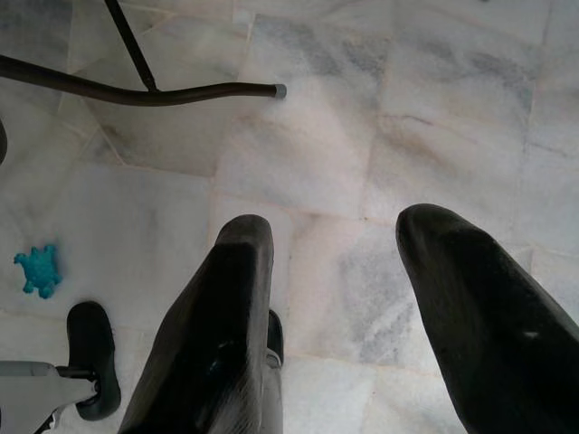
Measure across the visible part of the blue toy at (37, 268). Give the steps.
Real size ≈ 9.3 cm
Edges: (34, 246), (42, 298)
Size in pixels = √((42 − 34)² + (298 − 246)²) = 53 px
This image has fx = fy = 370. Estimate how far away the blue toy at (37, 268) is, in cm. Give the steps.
Depth = focal length × real size / size in pixels = 370 × 9.3 / 53 = 64.9 cm
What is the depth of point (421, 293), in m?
0.09
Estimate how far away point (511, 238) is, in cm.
68.0
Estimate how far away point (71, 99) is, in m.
0.68
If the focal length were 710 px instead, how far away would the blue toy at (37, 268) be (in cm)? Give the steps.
Depth = focal length × real size / size in pixels = 710 × 9.3 / 53 = 124.6 cm
